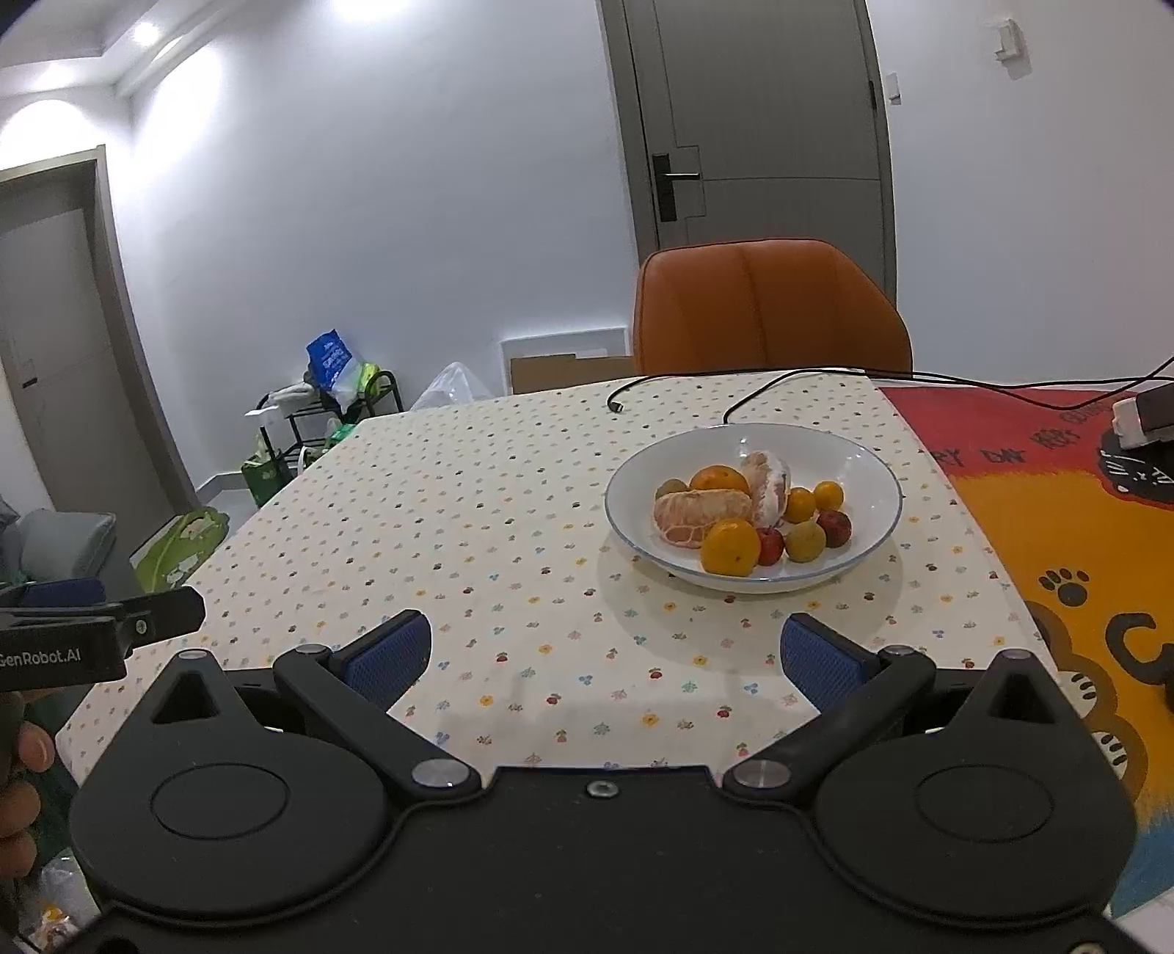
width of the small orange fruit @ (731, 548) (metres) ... 0.04
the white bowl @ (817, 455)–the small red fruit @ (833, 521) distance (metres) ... 0.09
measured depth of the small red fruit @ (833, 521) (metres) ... 0.34
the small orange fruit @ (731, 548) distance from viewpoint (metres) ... 0.31
